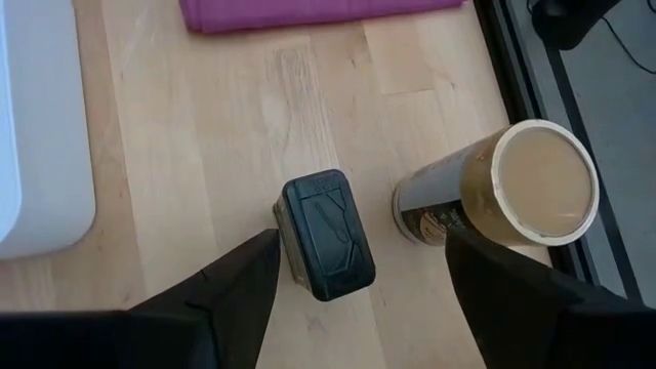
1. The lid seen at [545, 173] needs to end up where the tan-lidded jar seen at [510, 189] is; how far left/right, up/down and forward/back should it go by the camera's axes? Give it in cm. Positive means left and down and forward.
(1.9, 0.7, -0.5)
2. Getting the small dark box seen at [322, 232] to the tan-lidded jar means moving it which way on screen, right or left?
right
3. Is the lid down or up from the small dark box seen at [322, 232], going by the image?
up
